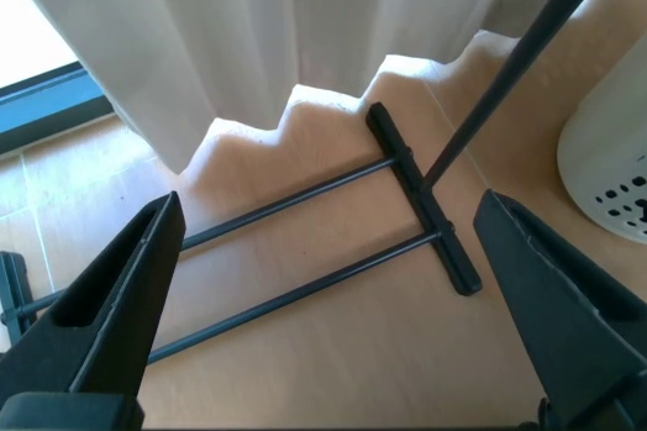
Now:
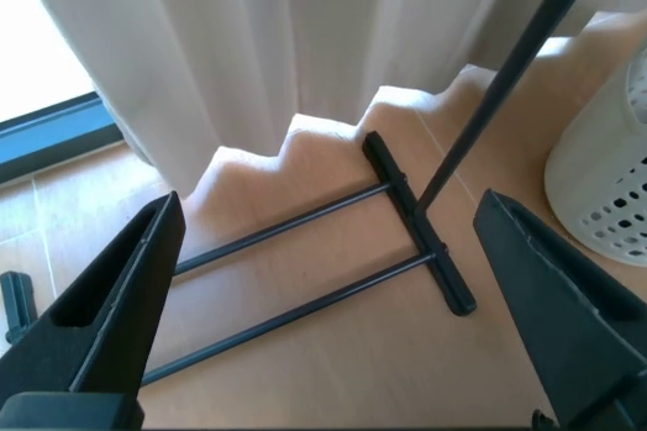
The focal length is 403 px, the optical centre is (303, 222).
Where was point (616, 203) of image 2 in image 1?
[635, 181]
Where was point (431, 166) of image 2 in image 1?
[439, 140]
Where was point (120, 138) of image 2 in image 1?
[111, 111]
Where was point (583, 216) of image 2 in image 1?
[597, 194]
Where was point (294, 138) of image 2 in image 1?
[294, 110]
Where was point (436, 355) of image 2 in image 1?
[440, 335]
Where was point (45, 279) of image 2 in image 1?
[38, 259]
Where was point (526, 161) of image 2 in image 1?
[538, 134]
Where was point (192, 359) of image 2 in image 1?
[190, 341]
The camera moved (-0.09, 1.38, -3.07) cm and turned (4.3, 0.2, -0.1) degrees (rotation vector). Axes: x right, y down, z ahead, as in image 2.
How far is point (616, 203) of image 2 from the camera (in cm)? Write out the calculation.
Same point in image 1: (635, 181)
Lens distortion: small
Without the rotation = (635, 181) rotated by (-4.3, -0.2, 0.1) degrees = (631, 212)
Parallax in x = 631 - 616 = 15 px
Pixels from centre = 631 - 303 = 328 px
Depth = (focal length * move right - pixels from centre * move ahead) / parallax = (403 * (-0.09) - 328 * (-3.07)) / 15 = (-36.27 - (-1006.96)) / 15 = 970.69 / 15 = 64.7 cm
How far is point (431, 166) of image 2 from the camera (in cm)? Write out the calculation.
Same point in image 1: (439, 140)
Lens distortion: small
Without the rotation = (439, 140) rotated by (-4.3, -0.2, 0.1) degrees = (436, 171)
Parallax in x = 436 - 431 = 5 px, too small to triangulate
Depth: about 86.1 cm
